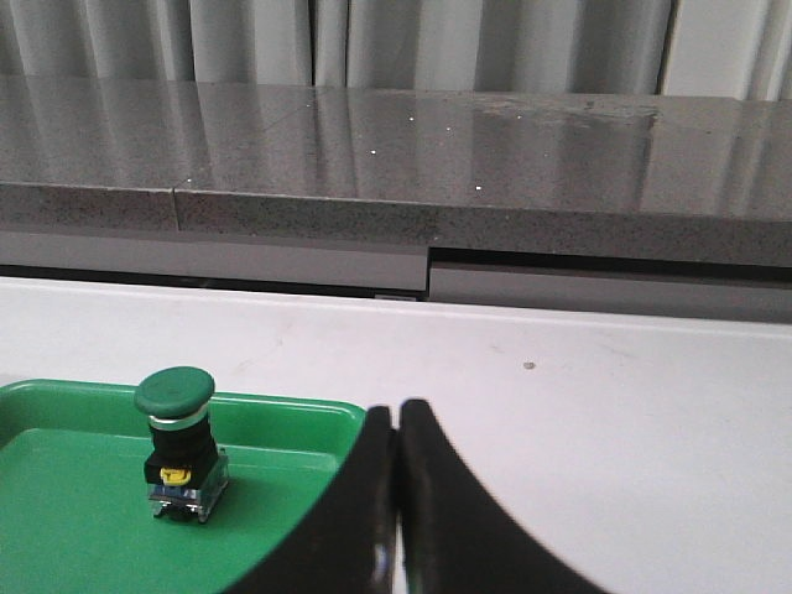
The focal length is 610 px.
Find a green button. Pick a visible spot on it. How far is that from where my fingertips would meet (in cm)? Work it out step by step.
Where the fingertips would meet: at (407, 449), depth ≈ 11.7 cm
Green button: at (175, 392), depth ≈ 30.3 cm
Forward = object depth - fingertip depth = 30.3 - 11.7 = 18.6 cm
Right of the fingertips ≈ -11.0 cm
Down from the fingertips ≈ 2.3 cm
Distance = √(forward² + right² + down²) = √(18.6² + (-11.0)² + 2.3²) = 21.7 cm
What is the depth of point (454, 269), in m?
0.550
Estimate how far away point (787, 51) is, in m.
0.948
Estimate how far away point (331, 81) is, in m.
1.062
